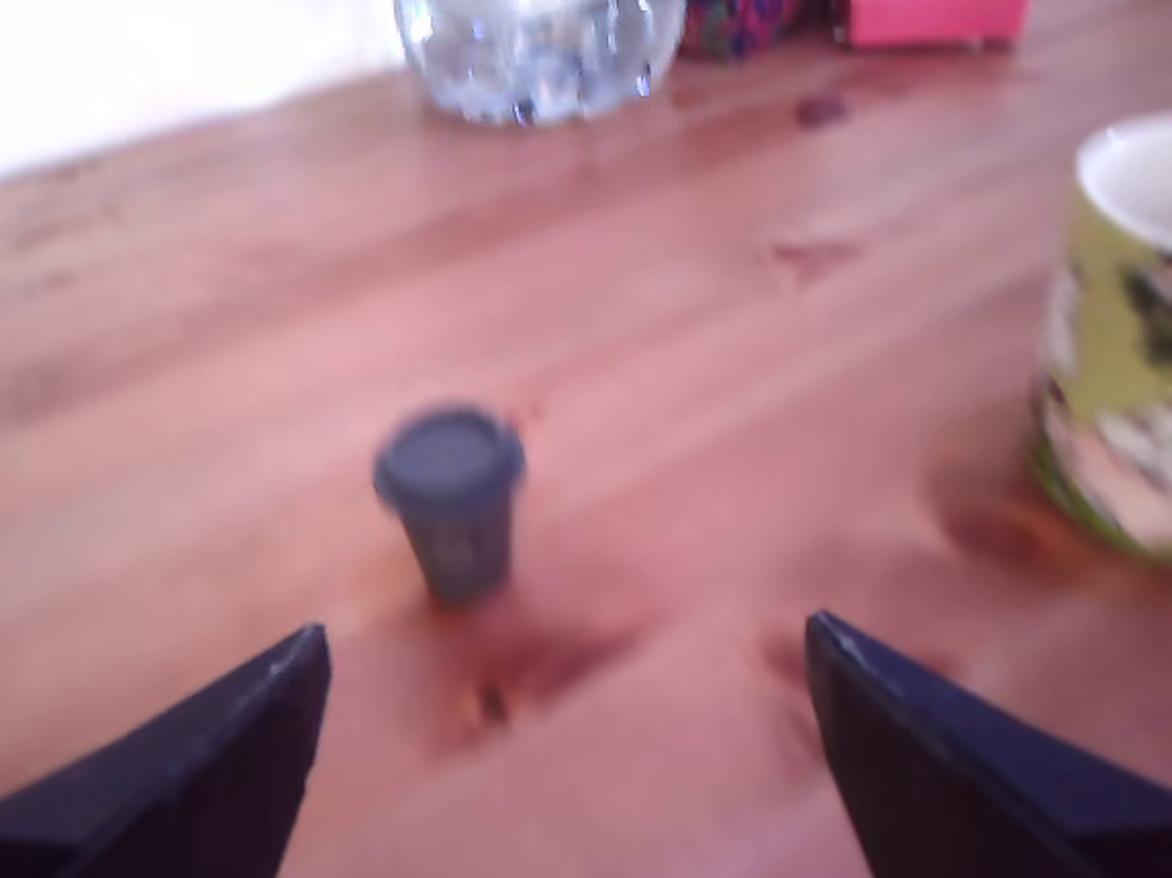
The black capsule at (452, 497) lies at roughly 20.2 centimetres from the camera.
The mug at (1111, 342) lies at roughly 20.5 centimetres from the camera.
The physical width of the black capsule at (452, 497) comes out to 3.1 centimetres.
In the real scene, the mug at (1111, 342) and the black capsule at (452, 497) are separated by 15.0 centimetres, point to point.
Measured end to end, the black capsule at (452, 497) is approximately 4.7 centimetres.
